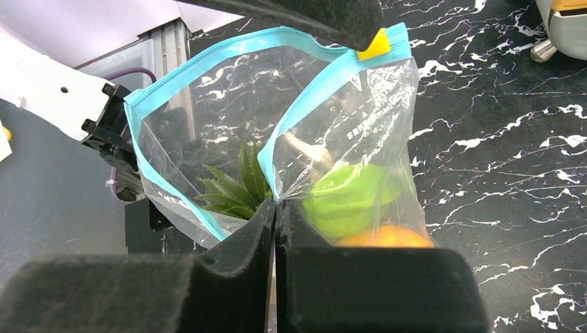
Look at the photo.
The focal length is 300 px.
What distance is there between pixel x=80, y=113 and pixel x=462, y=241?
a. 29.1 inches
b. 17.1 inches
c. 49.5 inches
b.
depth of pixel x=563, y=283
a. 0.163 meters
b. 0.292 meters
b.
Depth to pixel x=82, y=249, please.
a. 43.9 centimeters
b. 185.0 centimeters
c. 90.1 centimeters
a.
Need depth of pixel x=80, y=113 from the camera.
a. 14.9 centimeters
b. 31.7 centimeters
b.
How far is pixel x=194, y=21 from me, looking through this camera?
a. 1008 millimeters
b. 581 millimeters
b.
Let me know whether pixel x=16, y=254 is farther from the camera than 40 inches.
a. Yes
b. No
b.
